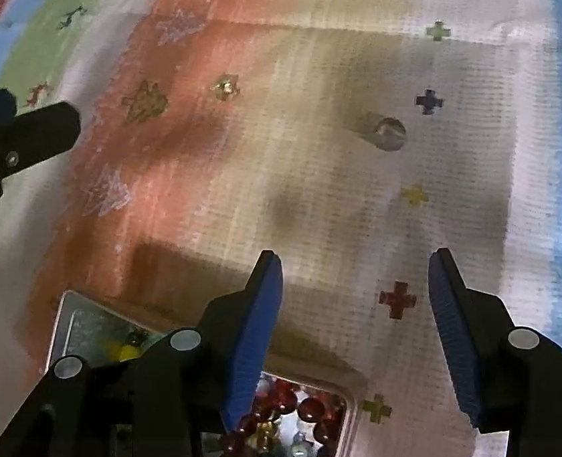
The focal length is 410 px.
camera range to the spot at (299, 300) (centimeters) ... 21.4
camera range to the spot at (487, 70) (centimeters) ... 21.1
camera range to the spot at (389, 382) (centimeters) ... 19.1
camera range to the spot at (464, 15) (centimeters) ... 22.4
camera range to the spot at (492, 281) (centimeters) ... 18.6
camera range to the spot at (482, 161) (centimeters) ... 20.2
